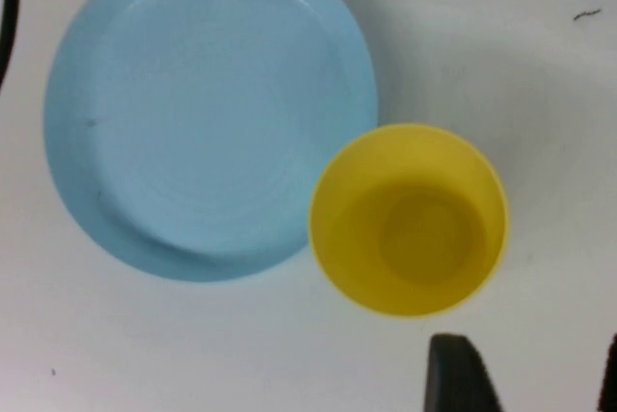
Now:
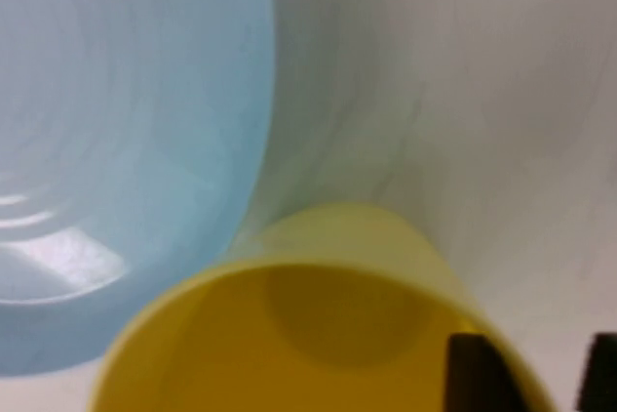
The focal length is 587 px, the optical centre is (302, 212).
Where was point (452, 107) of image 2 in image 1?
[479, 141]
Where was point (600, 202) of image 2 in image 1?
[577, 183]
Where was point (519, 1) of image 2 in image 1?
[507, 84]
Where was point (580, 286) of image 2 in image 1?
[576, 236]
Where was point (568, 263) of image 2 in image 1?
[566, 222]
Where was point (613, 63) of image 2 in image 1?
[566, 108]
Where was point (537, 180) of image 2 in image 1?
[536, 175]
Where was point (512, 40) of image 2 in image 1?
[507, 103]
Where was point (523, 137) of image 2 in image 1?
[523, 152]
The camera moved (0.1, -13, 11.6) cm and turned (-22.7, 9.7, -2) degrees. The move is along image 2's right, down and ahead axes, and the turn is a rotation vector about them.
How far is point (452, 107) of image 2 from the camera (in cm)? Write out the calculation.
Match in image 1: (479, 141)
Lens distortion: small
Without the rotation = (479, 141) rotated by (22.7, -9.7, 2) degrees = (397, -108)
Disparity in y = -108 - 107 = -215 px
Pixels from centre = -108 - 212 = -320 px
Depth = (focal length * move down - pixels from centre * move ahead) / disparity = (587 * (-13) - (-320) * 11.6) / (-215) = (-7631 - (-3712)) / (-215) = -3919 / (-215) = 18.2 cm
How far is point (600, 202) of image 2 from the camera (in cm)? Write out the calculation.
Match in image 1: (577, 183)
Lens distortion: small
Without the rotation = (577, 183) rotated by (22.7, -9.7, 2) degrees = (488, -49)
Disparity in y = -49 - 202 = -251 px
Pixels from centre = -49 - 212 = -261 px
Depth = (focal length * move down - pixels from centre * move ahead) / disparity = (587 * (-13) - (-261) * 11.6) / (-251) = (-7631 - (-3027.6)) / (-251) = -4603.4 / (-251) = 18.3 cm
